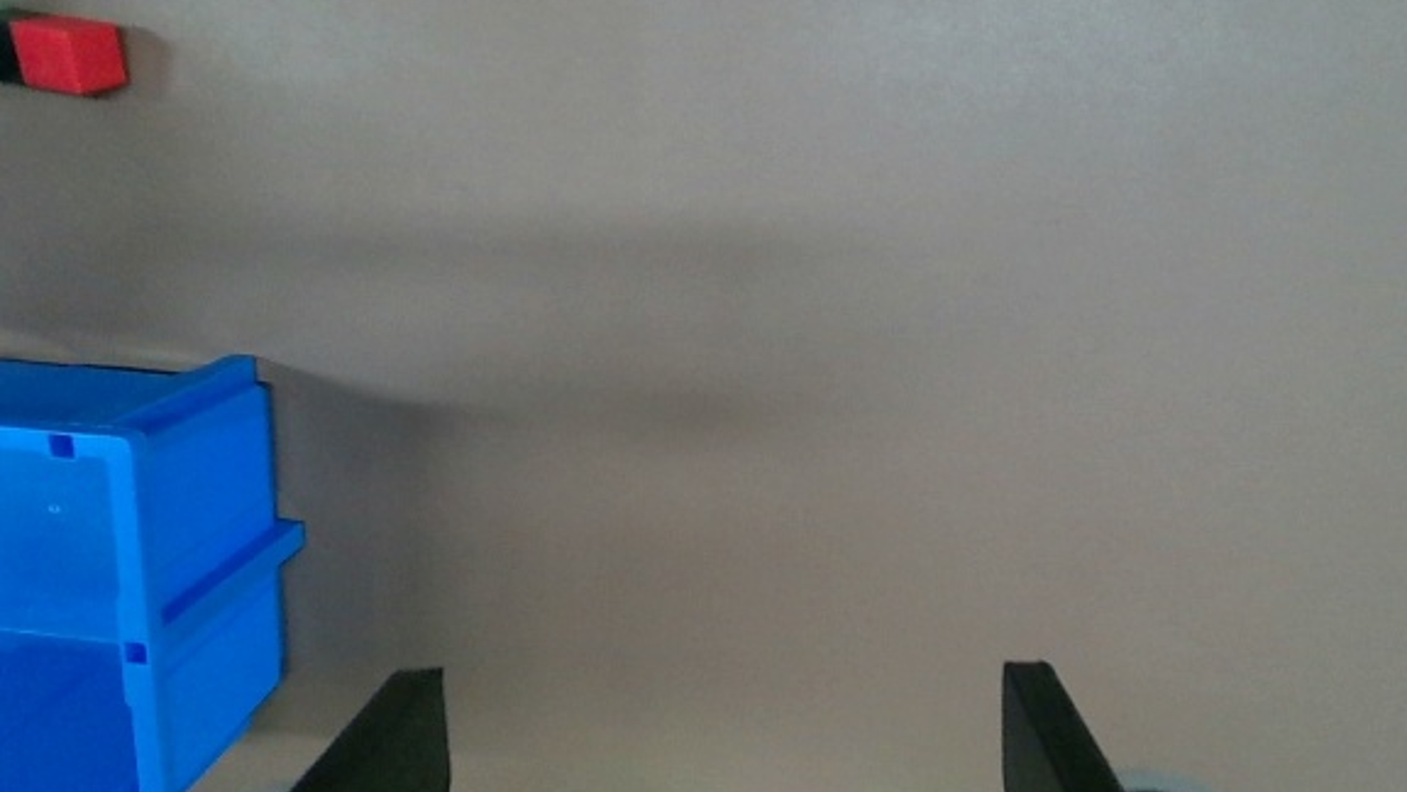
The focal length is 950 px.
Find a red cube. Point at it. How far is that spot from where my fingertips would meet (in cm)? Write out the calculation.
Where the fingertips would meet: at (725, 683), depth ≈ 16.4 cm
Red cube: at (74, 55), depth ≈ 54.0 cm
Forward = object depth - fingertip depth = 54.0 - 16.4 = 37.6 cm
Right of the fingertips ≈ -40.1 cm
Down from the fingertips ≈ -22.4 cm
Distance = √(forward² + right² + down²) = √(37.6² + (-40.1)² + (-22.4)²) = 59.4 cm
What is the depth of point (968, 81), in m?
0.54
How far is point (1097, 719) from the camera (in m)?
0.63
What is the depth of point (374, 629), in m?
0.66
